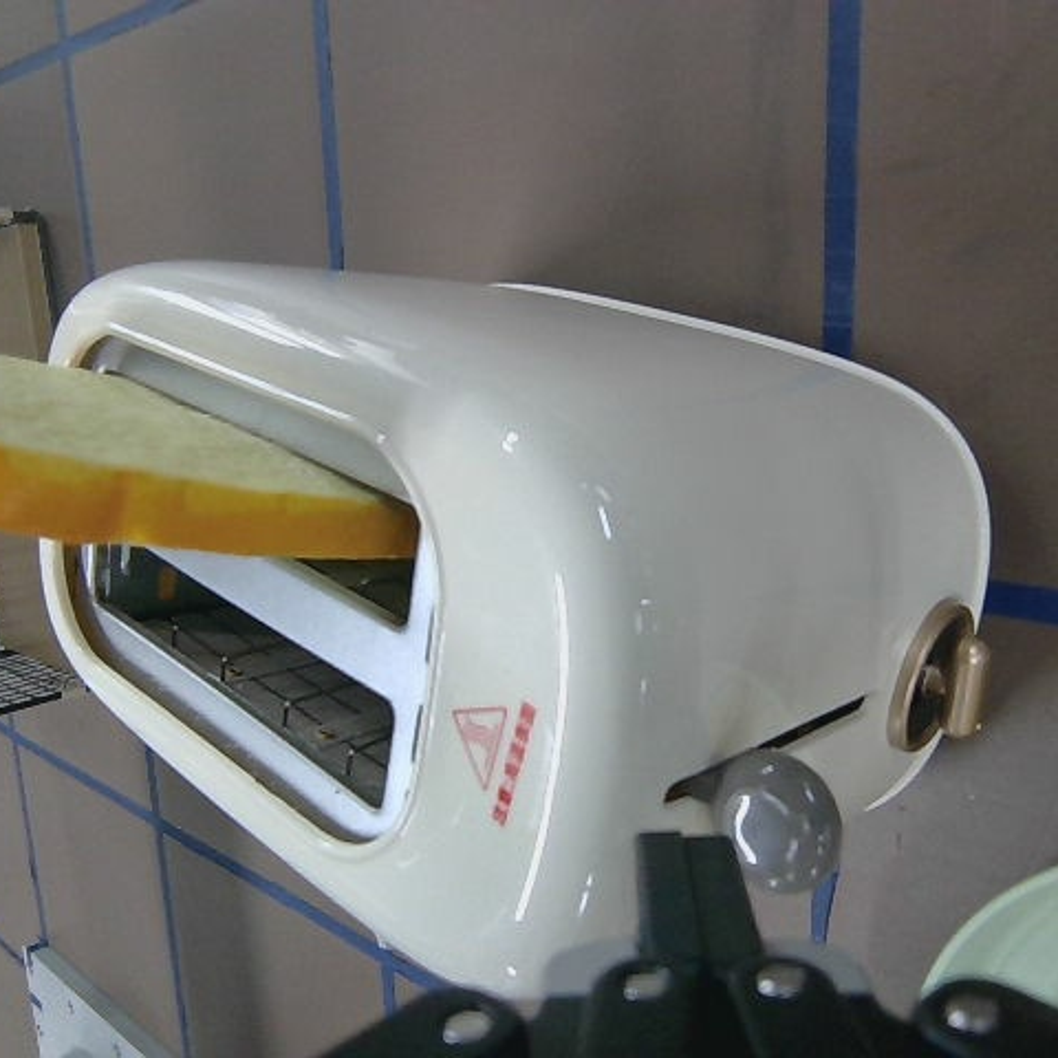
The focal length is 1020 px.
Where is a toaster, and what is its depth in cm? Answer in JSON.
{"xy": [704, 538], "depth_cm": 17.6}
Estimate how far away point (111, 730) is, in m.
0.699
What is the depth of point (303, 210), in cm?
46.1
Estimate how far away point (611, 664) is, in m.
0.163
